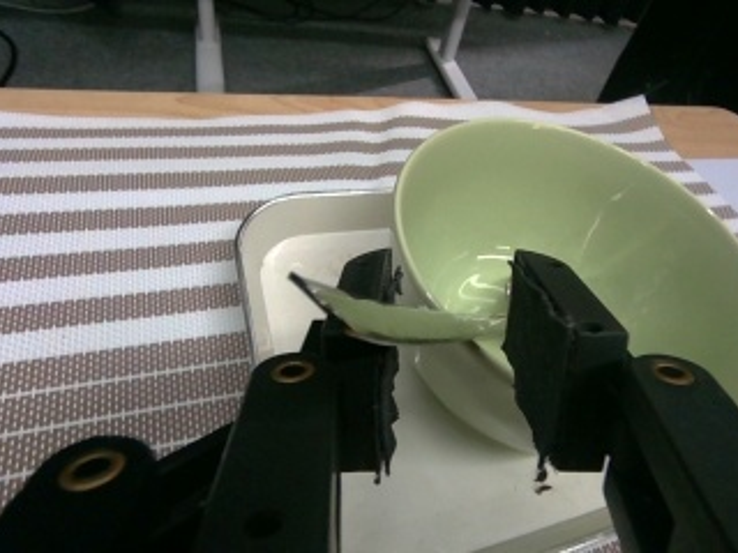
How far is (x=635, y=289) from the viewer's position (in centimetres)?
18.6

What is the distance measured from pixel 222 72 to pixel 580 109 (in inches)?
47.42

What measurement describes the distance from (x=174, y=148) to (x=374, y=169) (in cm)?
9.7

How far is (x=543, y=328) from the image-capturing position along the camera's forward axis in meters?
0.08

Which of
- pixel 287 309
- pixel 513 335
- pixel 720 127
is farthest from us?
pixel 720 127

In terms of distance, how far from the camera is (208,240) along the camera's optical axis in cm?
21.0

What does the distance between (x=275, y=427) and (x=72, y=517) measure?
0.071 ft

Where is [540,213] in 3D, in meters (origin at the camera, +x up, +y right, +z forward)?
(0.025, 0.069, 0.197)

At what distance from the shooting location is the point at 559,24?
2.07 metres

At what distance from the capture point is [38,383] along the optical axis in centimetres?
16.2

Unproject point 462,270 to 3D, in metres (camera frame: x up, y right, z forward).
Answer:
(0.002, 0.038, 0.200)

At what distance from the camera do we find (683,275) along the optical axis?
0.559 feet

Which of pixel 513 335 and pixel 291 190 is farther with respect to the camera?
pixel 291 190

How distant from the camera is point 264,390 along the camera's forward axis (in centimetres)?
6.9

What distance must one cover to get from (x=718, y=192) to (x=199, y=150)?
1.020ft

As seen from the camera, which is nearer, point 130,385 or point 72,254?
point 130,385

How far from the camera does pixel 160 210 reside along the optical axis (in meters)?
0.22

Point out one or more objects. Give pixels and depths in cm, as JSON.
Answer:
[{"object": "pale green bowl", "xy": [610, 254], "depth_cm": 19.3}, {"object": "metal spoon", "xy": [413, 323], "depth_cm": 8.0}, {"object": "small white square plate", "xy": [298, 231], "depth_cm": 21.5}]
